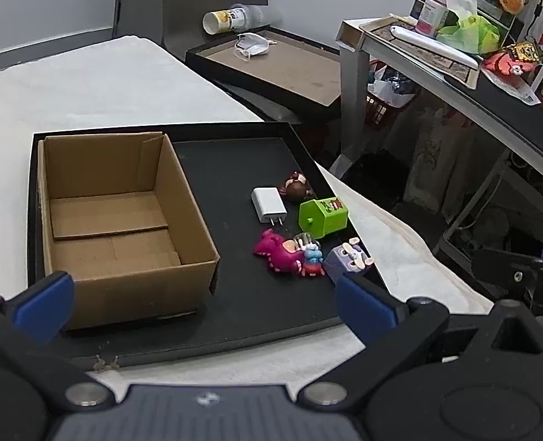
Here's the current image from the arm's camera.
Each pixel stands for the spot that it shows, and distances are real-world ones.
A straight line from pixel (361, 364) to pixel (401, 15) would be 102.7 cm long.
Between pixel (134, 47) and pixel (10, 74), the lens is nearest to pixel (10, 74).
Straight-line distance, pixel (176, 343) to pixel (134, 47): 65.0 cm.
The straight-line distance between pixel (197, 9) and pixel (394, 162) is 65.8 cm.
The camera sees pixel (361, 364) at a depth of 7.3 cm.
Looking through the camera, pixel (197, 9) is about 92.5 cm away.
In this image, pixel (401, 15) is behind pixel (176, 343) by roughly 51.0 cm.
